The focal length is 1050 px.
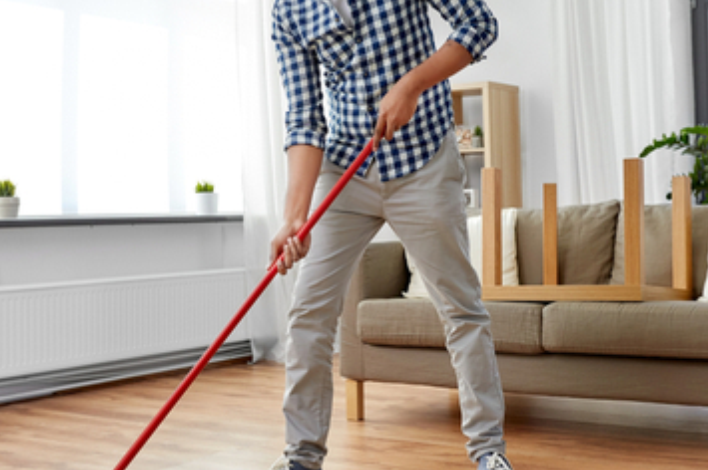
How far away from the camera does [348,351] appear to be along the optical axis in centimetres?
320

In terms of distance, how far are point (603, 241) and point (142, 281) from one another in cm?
181

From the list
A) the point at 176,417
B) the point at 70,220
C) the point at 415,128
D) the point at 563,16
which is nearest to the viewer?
the point at 415,128

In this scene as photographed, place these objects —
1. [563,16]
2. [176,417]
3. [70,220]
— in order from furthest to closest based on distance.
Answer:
[563,16] → [70,220] → [176,417]

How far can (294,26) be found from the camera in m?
2.20

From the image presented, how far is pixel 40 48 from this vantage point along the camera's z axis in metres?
4.00

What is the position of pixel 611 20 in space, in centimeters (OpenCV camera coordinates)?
(120, -100, 489)

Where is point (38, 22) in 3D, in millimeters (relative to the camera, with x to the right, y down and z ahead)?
(-1211, -816, 3994)

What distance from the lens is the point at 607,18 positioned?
4899mm

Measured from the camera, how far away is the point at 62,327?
12.4 feet

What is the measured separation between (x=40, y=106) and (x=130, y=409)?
4.17 feet

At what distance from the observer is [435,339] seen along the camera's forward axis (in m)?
2.98

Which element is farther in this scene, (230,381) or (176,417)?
(230,381)

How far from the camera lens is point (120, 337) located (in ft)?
13.2

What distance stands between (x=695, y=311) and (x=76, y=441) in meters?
1.70

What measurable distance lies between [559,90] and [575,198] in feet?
1.71

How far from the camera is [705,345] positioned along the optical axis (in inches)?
102

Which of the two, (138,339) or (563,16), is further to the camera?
(563,16)

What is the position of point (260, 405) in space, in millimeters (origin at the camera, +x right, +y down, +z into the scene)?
(-308, 559, 3472)

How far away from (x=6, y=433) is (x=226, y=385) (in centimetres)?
98

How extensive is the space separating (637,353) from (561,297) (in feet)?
0.81

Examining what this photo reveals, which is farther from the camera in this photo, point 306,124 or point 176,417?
point 176,417

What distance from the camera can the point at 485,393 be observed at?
2.24 meters
